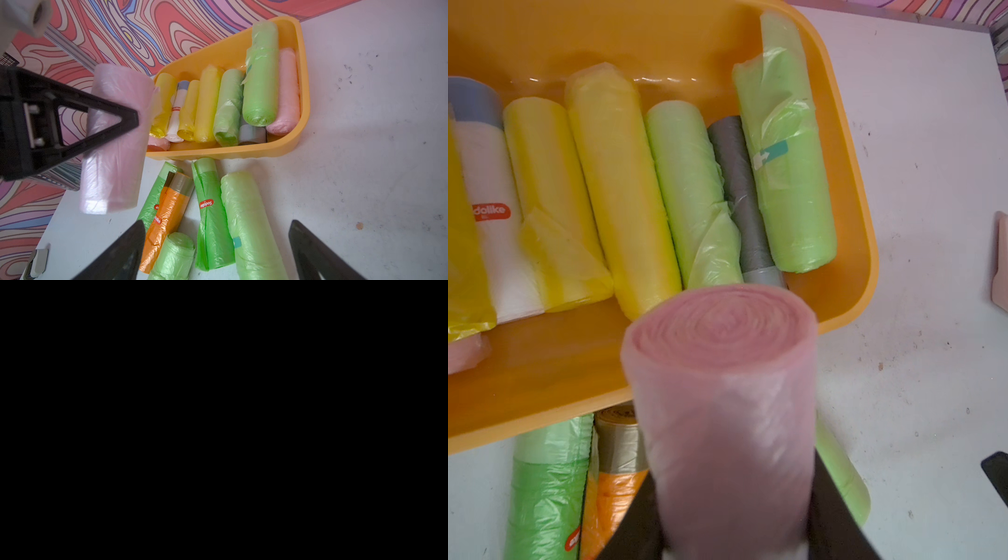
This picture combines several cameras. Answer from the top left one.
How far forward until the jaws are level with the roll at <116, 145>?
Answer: 6 cm.
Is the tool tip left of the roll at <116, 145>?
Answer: No.
